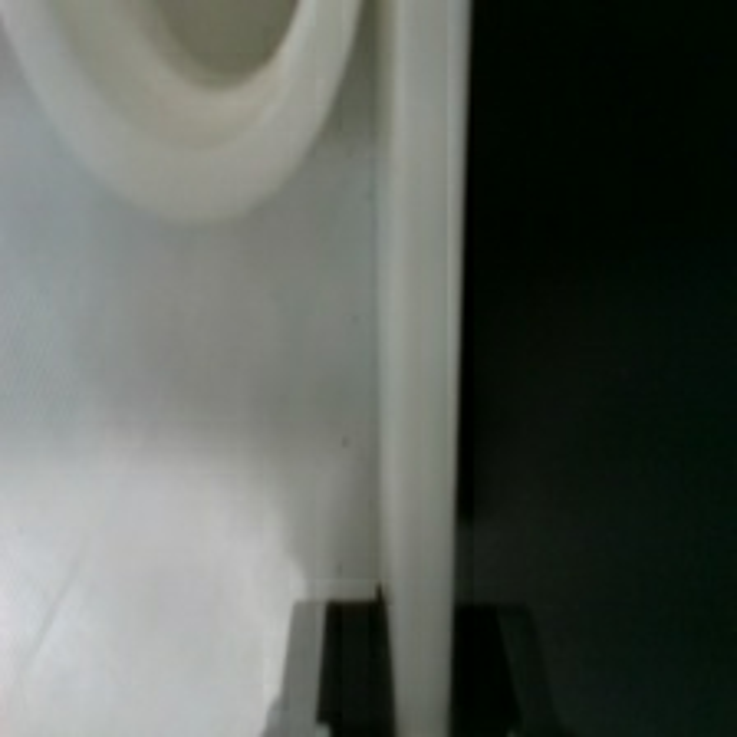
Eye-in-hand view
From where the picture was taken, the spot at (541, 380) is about 12.0cm away.
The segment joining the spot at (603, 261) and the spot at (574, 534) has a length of 3.8cm.
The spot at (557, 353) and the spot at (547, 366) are 0.3cm apart.
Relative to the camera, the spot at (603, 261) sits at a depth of 11.6cm.
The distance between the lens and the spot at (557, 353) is 11.9cm.
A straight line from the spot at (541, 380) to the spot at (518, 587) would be 3.0cm long.
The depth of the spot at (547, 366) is 11.9cm.
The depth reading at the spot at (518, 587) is 12.8cm.
